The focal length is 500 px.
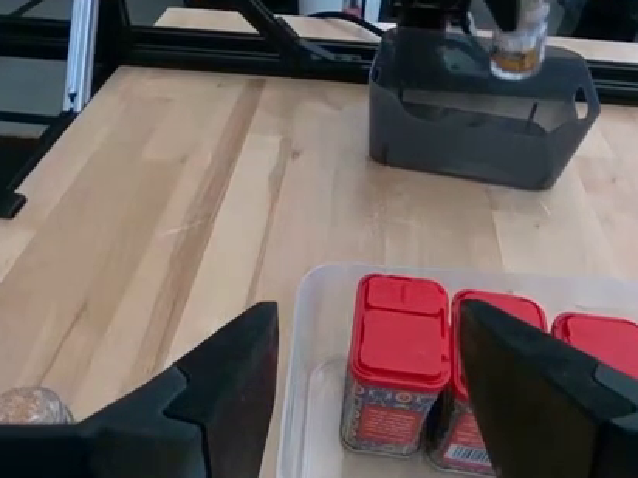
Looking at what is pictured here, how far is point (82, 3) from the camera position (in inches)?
21.09

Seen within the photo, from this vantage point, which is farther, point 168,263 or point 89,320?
point 168,263

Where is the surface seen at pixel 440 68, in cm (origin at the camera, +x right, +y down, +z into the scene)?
(13.5, -18.9, 55.5)

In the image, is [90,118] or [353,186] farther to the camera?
[90,118]

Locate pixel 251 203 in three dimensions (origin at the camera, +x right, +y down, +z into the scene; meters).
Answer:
(-0.059, -0.031, 0.439)

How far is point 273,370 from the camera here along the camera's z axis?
0.10 m

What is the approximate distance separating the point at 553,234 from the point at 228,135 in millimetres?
321

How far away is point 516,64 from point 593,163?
0.17m

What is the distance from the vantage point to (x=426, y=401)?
23.4 cm

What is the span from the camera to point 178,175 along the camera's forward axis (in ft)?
1.51

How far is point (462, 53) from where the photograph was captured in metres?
0.54

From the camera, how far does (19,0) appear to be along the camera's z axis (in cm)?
278.3

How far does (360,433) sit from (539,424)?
0.694 ft

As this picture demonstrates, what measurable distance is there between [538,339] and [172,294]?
315 millimetres

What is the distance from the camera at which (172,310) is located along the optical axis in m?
0.35

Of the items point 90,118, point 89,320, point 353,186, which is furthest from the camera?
point 90,118

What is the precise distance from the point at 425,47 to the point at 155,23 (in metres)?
0.39

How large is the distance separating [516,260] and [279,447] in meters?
0.24

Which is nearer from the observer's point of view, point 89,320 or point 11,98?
point 89,320

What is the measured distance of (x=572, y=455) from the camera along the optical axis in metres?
0.07

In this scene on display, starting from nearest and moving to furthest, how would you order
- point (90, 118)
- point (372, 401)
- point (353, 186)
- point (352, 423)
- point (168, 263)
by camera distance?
point (372, 401) < point (352, 423) < point (168, 263) < point (353, 186) < point (90, 118)

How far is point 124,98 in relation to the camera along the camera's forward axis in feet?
1.83

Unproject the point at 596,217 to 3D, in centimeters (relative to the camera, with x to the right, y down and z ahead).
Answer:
(24.5, -1.9, 44.1)
